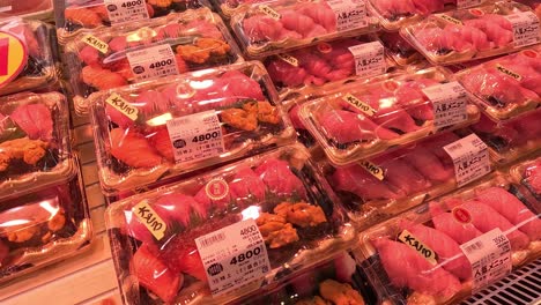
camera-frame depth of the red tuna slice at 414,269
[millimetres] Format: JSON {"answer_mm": 721}
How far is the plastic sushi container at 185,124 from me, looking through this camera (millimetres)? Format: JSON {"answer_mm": 763}
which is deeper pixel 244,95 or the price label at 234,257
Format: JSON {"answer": "pixel 244,95"}
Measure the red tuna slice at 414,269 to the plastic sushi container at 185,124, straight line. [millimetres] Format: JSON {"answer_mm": 277}
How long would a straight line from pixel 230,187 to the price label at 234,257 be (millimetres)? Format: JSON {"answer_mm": 100}
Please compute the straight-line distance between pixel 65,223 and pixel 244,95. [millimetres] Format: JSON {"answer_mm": 242}
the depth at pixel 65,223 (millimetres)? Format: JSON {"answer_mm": 753}
